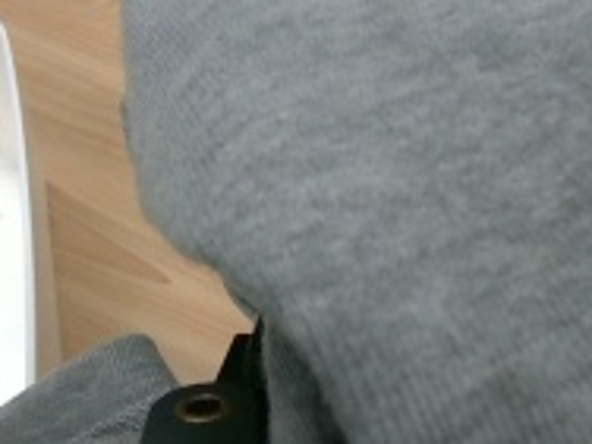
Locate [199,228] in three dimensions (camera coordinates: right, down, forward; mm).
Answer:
(-9, 1, 70)

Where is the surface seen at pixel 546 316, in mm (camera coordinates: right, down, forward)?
(23, 9, 60)

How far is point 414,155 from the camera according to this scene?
67 mm

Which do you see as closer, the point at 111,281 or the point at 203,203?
the point at 203,203

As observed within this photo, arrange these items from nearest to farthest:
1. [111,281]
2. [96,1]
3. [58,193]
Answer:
[111,281] → [58,193] → [96,1]

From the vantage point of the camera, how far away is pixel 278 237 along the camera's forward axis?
0.07m

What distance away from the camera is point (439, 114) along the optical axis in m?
0.07

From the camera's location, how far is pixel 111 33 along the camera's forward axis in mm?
481

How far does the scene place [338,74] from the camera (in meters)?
0.07

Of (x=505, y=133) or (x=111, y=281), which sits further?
(x=111, y=281)

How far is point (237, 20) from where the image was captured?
76 mm

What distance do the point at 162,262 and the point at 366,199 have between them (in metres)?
0.30

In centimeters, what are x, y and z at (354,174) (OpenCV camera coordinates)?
(0.6, -0.5, 6.7)

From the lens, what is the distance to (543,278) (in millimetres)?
61

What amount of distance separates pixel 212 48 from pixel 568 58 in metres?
0.04

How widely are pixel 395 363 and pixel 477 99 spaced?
0.090ft

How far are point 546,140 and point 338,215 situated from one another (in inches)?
0.85

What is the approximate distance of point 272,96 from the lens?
0.235ft

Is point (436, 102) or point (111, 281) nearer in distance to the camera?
point (436, 102)

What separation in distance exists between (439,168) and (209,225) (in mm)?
23

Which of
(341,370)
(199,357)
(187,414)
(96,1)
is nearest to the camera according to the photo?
(341,370)

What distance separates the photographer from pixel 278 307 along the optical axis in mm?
64
